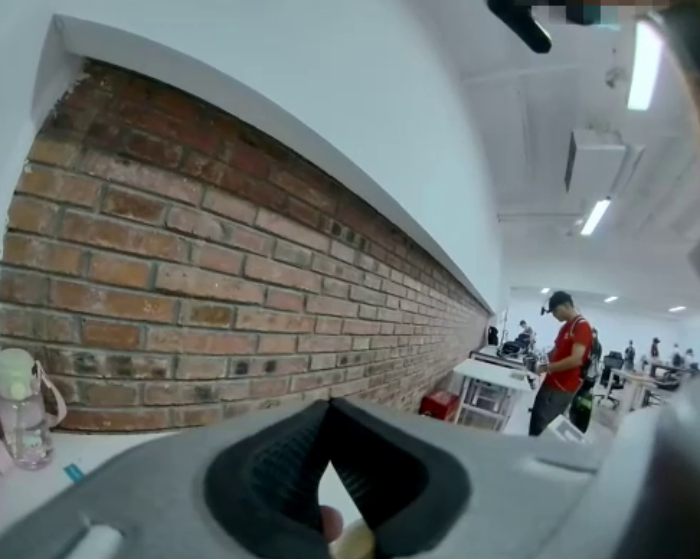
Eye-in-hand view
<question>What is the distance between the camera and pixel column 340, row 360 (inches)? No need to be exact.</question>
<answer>28 inches.</answer>
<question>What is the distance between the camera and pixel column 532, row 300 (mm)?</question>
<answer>3988 millimetres.</answer>
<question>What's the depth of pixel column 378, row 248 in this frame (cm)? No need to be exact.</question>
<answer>83 centimetres.</answer>
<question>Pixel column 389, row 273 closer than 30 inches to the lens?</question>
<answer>No.</answer>
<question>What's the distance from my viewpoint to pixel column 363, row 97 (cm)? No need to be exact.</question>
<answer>46 centimetres.</answer>
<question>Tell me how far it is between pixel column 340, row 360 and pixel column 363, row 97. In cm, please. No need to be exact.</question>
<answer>78 centimetres.</answer>
